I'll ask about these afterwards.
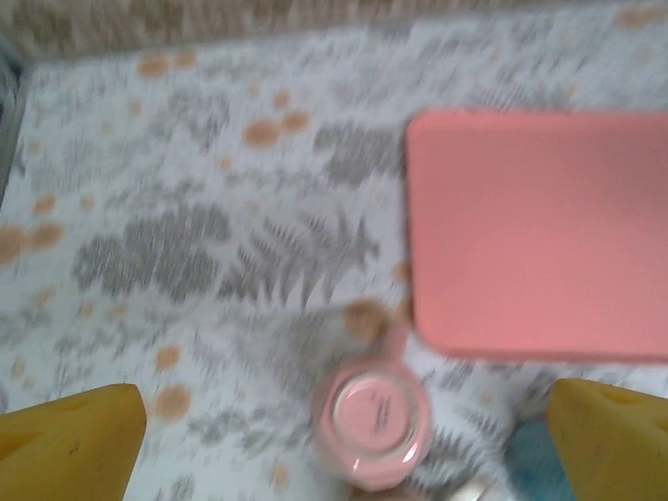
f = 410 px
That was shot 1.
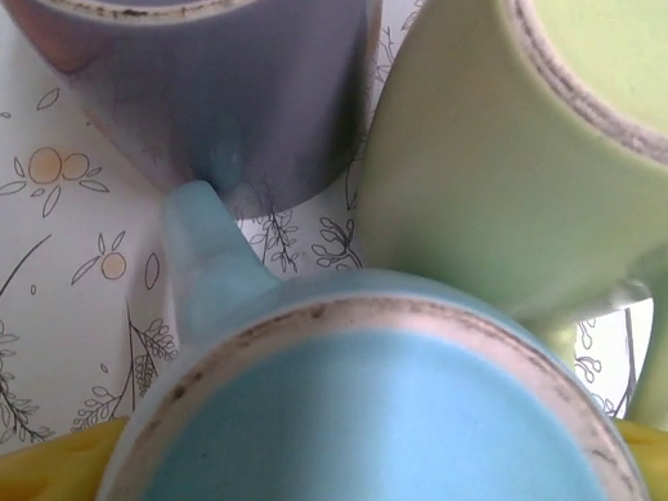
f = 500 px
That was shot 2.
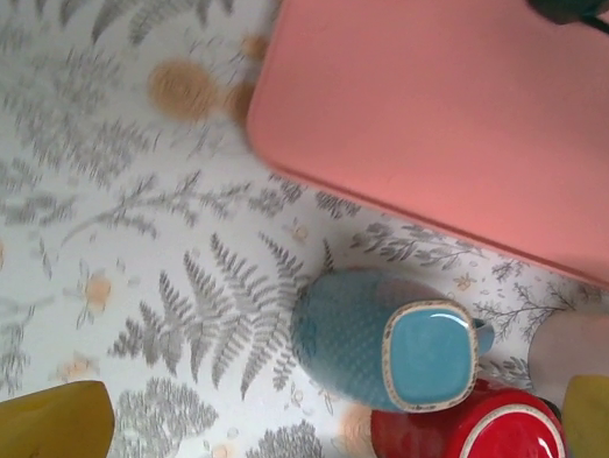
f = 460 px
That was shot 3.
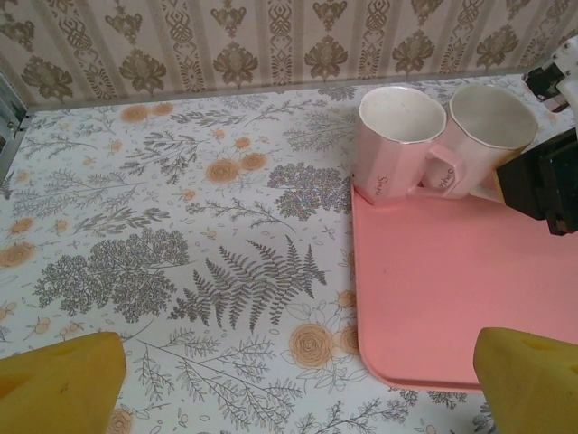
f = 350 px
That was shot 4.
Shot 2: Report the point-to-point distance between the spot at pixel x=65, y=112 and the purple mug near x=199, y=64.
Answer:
about 4.3 in
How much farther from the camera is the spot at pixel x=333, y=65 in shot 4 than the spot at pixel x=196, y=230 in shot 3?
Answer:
11.1 in
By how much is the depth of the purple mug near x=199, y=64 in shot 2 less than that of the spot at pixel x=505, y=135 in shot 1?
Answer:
13.8 in
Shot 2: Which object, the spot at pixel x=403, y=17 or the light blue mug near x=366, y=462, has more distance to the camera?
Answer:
the spot at pixel x=403, y=17
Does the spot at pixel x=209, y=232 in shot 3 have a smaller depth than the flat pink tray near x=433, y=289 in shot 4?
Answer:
yes
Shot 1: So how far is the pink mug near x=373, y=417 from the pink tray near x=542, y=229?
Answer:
about 10.6 in
